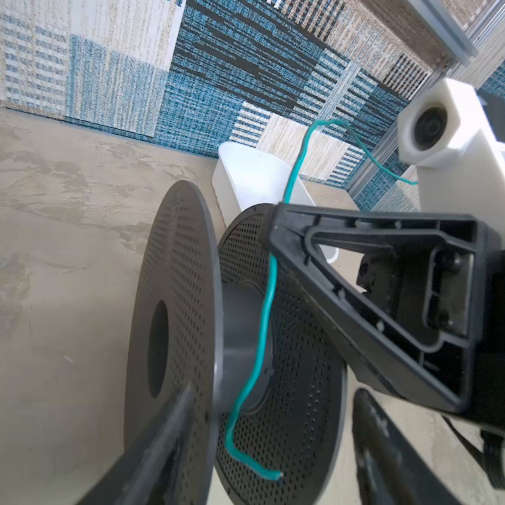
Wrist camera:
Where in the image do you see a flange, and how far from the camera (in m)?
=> [300, 394], 0.147 meters
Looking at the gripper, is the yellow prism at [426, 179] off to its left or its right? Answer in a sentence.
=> This image doesn't seem to have a yellow prism in it.
